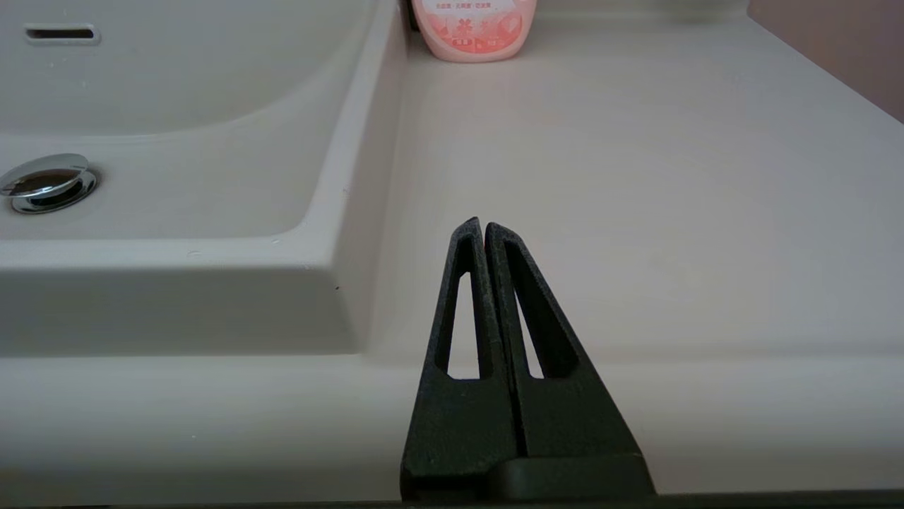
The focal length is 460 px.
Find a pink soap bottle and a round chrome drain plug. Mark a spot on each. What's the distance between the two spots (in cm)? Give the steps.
Pink soap bottle: at (475, 30), depth: about 38.4 cm
Round chrome drain plug: at (48, 182), depth: about 37.5 cm
Gap in the image plane: about 37.8 cm
Depth gap = 38.4 - 37.5 = 0.9 cm
Total distance = sqrt(gap in the image plane^2 + depth gap^2) = sqrt(37.8^2 + 0.9^2) = 37.8 cm
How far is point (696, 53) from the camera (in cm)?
40.6
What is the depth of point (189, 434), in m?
0.175
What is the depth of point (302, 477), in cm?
17.0
